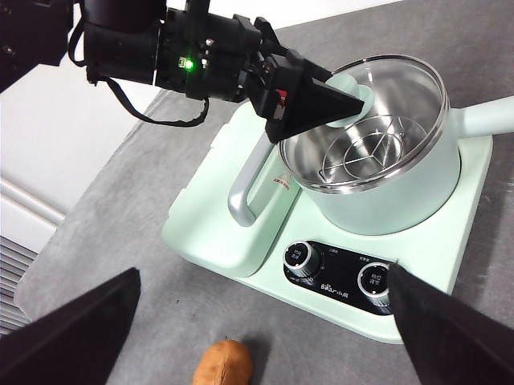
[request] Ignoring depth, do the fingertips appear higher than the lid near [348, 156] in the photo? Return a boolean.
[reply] False.
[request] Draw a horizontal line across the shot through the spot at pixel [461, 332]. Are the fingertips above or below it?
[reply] Above.
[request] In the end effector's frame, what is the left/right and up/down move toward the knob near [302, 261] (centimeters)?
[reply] 3.9 centimeters to the right / 12.5 centimeters down.
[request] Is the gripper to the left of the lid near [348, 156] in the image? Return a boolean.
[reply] True
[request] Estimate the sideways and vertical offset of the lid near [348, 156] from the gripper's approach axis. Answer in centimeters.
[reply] 9.0 centimeters to the right / 3.1 centimeters down.
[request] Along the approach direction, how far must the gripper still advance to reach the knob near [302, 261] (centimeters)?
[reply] 20.9 centimeters.
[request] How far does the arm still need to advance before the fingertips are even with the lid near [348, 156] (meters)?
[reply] 0.265 meters.
